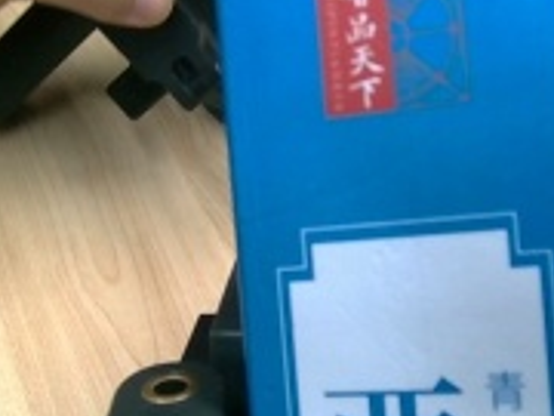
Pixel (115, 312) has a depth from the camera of 27.0 cm.
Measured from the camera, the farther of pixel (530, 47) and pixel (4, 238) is pixel (4, 238).
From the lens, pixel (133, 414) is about 7.1 cm away.
